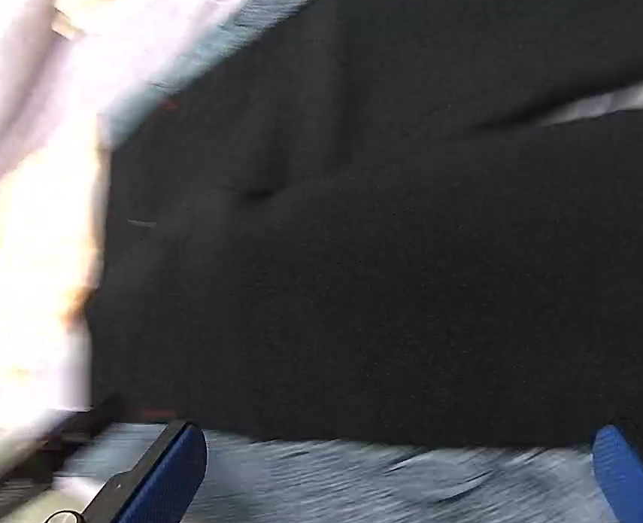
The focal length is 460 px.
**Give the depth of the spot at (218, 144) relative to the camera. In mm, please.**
About 267 millimeters

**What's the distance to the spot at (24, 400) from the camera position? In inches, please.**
About 18.8 inches

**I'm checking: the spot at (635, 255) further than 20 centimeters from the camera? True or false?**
False

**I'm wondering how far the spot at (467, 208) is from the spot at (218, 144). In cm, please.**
About 17.5 centimeters

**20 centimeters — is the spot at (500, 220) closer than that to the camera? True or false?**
True

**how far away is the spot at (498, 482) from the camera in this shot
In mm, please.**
About 129 millimeters

